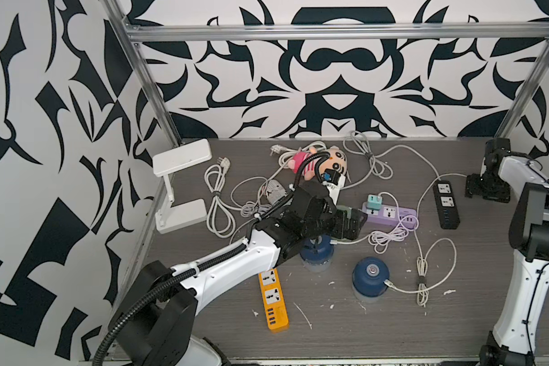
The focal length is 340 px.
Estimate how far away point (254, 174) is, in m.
1.117
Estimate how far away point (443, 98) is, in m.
1.139
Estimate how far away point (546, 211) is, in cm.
64.4
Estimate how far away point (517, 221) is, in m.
0.643
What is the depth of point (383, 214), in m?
0.997
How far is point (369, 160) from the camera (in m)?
1.144
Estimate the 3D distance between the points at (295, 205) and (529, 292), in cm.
45.9
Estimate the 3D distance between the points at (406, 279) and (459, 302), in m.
0.139
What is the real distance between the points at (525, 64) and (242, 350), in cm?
112.0
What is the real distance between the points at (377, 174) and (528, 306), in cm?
57.8
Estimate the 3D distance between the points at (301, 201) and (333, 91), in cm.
57.2
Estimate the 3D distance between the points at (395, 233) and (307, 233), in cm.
37.7
